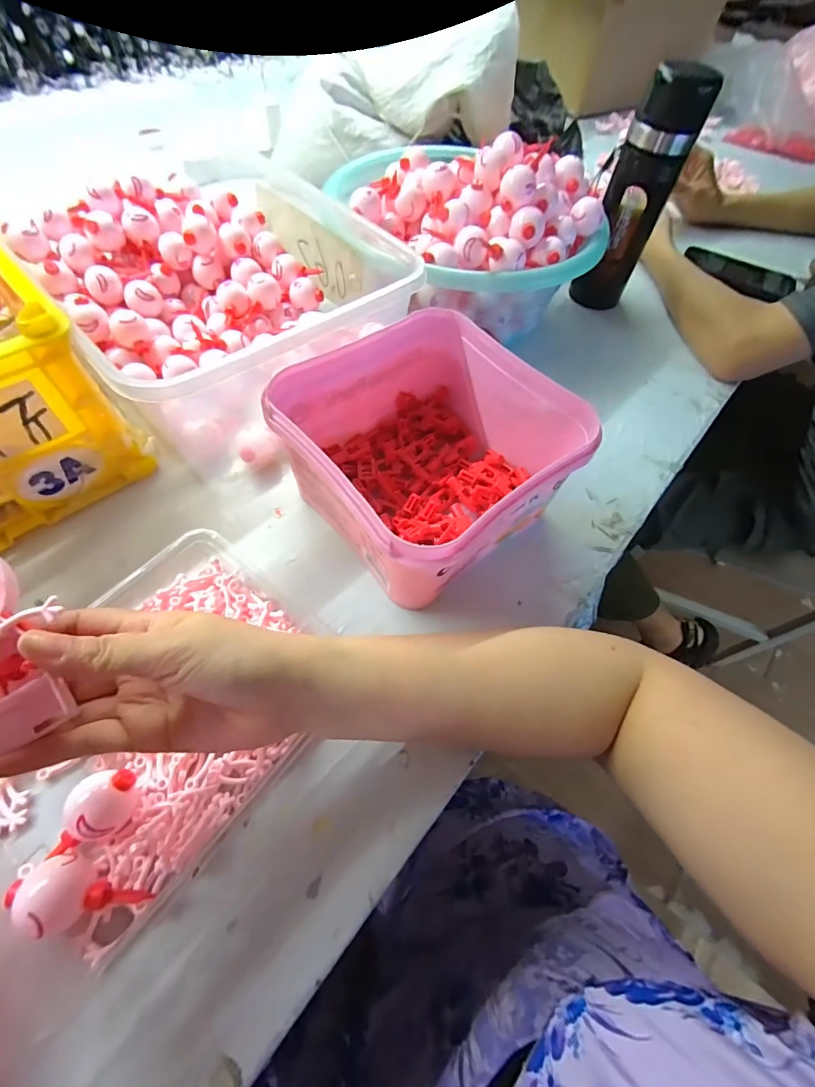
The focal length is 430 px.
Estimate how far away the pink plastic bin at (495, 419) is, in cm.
35.6
